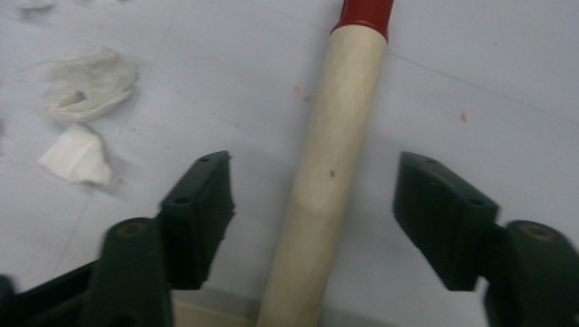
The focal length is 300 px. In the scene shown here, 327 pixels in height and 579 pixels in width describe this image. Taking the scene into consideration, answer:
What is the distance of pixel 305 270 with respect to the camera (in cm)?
10.1

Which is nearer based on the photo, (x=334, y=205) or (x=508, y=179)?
(x=334, y=205)

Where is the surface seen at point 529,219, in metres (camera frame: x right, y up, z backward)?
(0.105, -0.025, -0.129)

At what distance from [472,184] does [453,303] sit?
5.1 cm

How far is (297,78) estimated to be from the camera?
129 millimetres

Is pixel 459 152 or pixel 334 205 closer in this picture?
pixel 334 205

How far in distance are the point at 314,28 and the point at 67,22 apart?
0.342 ft

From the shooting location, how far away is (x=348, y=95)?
4.29 inches

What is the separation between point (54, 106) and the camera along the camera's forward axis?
0.118m

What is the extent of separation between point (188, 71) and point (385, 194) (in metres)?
0.098

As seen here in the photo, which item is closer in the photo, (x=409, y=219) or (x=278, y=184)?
(x=409, y=219)

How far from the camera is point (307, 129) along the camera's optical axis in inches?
4.96

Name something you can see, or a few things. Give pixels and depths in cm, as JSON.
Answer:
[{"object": "brush handle", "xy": [329, 170], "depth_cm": 10.5}]

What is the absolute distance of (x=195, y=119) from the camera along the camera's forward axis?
0.122 m

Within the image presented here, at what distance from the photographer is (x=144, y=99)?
0.399 ft

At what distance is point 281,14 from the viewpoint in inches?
5.22

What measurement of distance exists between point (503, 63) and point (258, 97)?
0.116 metres

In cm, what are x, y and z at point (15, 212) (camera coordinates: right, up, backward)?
(-10.3, -1.9, -11.1)
